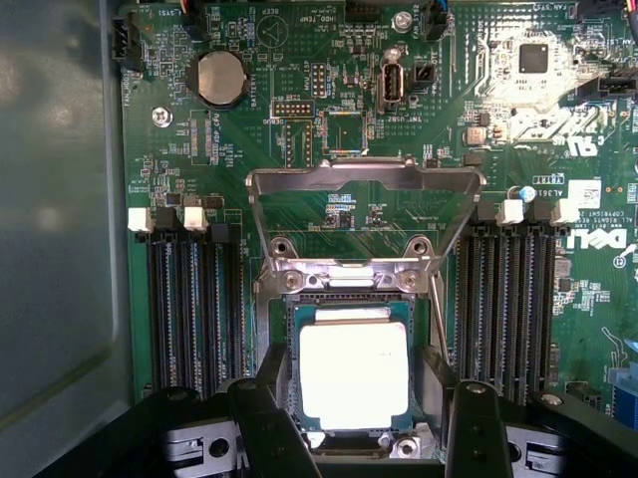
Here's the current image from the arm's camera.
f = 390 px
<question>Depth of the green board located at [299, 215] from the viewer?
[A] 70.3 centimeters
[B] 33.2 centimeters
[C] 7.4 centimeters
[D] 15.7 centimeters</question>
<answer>[D]</answer>
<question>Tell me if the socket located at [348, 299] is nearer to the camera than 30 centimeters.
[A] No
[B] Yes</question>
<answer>[B]</answer>
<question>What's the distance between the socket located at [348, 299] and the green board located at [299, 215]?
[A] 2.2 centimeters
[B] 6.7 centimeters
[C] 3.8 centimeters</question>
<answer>[C]</answer>
